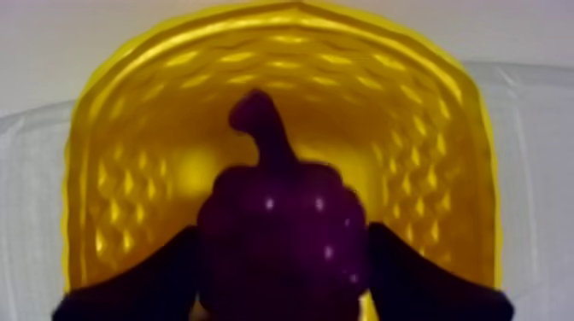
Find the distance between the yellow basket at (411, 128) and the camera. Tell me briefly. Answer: Depth: 174 millimetres.
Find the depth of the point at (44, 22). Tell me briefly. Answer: It's roughly 218 millimetres from the lens.
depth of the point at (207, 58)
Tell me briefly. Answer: That's 151 millimetres.
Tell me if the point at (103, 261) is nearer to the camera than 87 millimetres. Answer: no
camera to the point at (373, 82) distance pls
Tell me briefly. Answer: About 168 millimetres from the camera.
